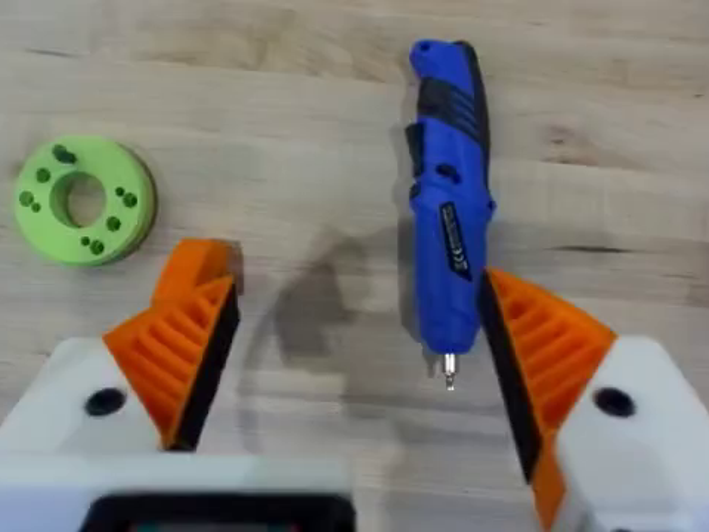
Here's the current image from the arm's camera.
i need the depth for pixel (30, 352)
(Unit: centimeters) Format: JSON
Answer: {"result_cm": 37.5}
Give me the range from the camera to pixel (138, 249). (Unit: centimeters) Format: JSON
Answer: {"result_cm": 37.6}
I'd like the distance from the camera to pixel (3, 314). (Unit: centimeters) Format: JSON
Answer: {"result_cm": 37.5}
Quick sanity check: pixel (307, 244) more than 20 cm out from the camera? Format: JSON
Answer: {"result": true}
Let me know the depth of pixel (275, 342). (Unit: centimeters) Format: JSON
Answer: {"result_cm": 37.7}
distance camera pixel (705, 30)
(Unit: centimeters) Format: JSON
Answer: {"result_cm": 38.6}
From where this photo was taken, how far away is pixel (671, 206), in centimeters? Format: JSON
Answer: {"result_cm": 38.4}
